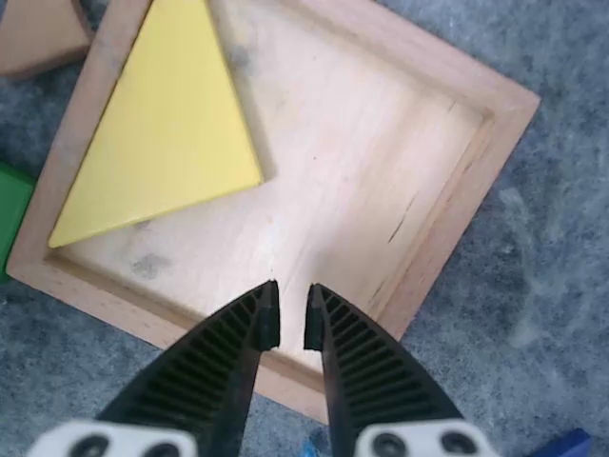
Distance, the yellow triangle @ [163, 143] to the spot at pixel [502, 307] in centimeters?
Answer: Roughly 12.2 cm.
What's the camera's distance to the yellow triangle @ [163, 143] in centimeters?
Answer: Roughly 12.9 cm.
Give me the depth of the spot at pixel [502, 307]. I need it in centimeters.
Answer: Roughly 14.6 cm.
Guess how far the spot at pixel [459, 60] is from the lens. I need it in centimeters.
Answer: Roughly 12.5 cm.
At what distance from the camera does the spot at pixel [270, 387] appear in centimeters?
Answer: Roughly 14.3 cm.
